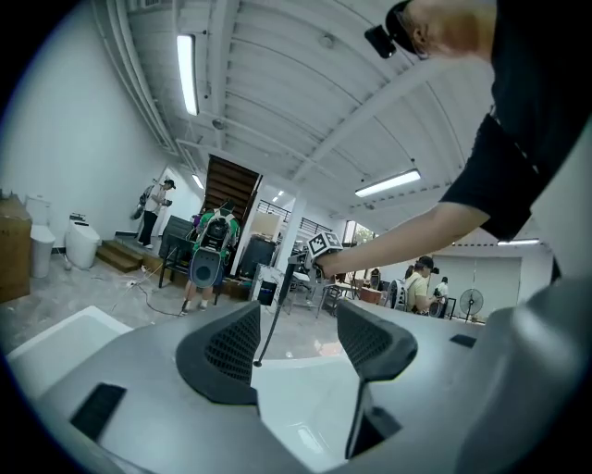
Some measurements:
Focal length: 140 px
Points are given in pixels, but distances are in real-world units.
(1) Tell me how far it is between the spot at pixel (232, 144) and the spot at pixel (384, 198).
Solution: The spot at pixel (384, 198) lies at a distance from the spot at pixel (232, 144) of about 353 centimetres.
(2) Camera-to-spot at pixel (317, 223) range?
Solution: The camera depth at the spot at pixel (317, 223) is 560 centimetres.
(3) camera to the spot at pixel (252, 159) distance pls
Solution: The distance from the camera to the spot at pixel (252, 159) is 285 centimetres.
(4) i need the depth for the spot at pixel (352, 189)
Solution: The distance from the camera to the spot at pixel (352, 189) is 297 centimetres.
